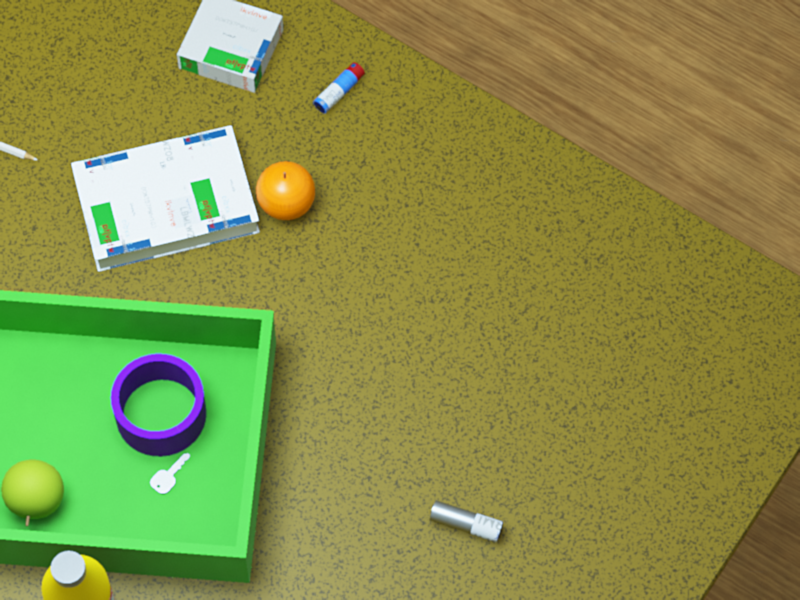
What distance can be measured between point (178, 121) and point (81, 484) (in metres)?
0.427

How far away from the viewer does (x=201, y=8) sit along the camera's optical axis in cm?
241.9

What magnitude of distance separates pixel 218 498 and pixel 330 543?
0.121m

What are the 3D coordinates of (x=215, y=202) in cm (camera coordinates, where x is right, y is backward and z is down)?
(-19.3, -231.7, -10.2)

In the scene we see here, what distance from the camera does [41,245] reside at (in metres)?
2.323

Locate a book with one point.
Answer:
(165, 198)

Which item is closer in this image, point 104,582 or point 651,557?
point 104,582

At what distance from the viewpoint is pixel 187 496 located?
7.217ft

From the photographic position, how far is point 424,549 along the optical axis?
2.182 m

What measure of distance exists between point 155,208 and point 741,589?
1.109 meters

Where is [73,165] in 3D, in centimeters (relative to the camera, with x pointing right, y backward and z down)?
(-34.4, -233.4, -14.2)

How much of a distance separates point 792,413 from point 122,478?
68.0 cm

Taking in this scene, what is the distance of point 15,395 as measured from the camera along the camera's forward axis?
2.245 meters

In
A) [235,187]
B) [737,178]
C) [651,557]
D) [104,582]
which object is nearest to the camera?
[104,582]

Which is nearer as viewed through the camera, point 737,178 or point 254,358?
point 254,358

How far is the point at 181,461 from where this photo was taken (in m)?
2.213

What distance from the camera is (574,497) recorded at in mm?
2208

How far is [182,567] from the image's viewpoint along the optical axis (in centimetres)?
213.7
